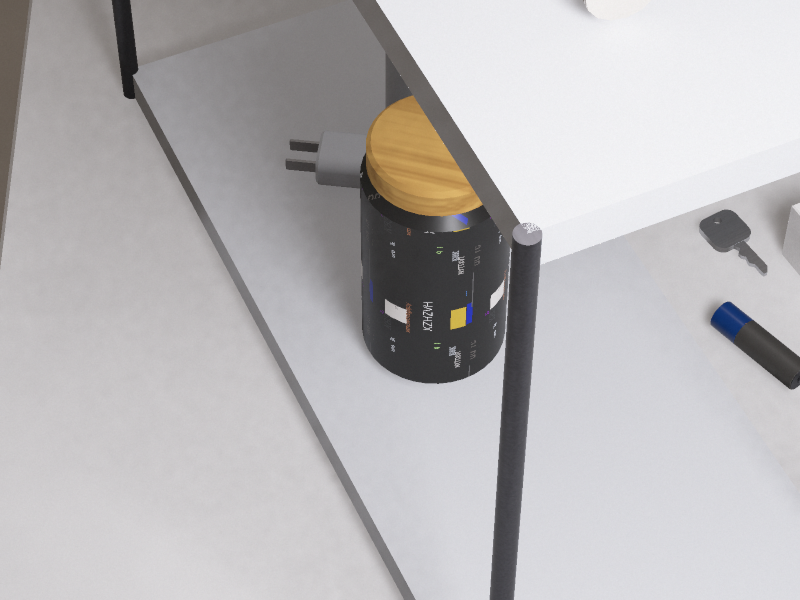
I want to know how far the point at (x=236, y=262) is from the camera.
109.2 centimetres

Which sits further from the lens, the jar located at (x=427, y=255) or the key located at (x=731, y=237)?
the key

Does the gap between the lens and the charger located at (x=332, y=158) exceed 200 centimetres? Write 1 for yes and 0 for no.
0

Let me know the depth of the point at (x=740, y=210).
113.6 centimetres

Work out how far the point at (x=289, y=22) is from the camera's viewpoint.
119.3 centimetres

